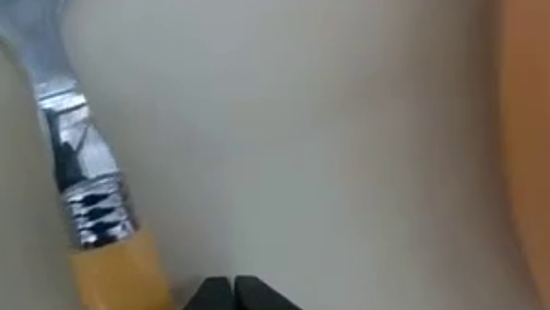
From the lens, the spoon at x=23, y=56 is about 3 inches away.
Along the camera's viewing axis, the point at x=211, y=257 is 4 inches out.
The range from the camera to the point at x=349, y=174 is 5 inches.
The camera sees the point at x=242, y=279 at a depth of 4 inches.
